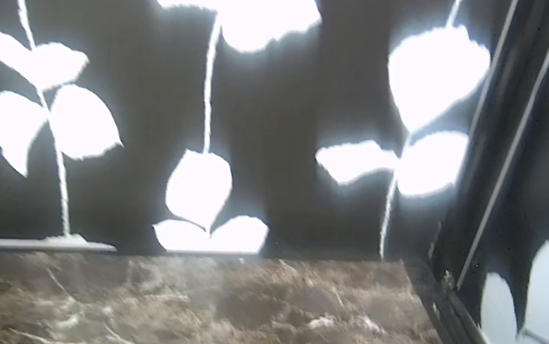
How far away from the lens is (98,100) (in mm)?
484

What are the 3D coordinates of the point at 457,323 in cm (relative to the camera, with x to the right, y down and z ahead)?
(18.2, 15.0, 52.5)

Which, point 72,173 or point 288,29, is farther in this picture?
point 72,173

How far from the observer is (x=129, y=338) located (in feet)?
1.403

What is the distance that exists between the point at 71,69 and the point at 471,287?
0.494 m

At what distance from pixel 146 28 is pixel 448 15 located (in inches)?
11.14

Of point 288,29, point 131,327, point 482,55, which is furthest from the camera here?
point 482,55

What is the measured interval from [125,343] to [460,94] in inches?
15.89

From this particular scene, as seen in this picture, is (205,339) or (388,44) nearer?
(205,339)

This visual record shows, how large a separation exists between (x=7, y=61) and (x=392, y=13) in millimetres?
382

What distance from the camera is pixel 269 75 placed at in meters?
0.491

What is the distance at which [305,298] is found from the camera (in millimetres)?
505

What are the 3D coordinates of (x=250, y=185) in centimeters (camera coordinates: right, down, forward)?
(-3.3, 1.7, 54.4)

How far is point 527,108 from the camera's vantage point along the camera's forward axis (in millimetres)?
511

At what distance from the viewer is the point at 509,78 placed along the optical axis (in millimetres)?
515

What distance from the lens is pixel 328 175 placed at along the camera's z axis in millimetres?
550

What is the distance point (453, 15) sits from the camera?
0.489 m

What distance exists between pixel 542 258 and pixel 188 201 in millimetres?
350

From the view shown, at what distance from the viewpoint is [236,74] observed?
0.487m

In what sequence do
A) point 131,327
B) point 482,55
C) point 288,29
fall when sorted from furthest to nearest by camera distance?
point 482,55 > point 288,29 > point 131,327

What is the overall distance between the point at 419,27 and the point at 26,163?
0.432m

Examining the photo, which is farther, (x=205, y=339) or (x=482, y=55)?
(x=482, y=55)

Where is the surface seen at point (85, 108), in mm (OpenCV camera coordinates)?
(-206, -62, 486)
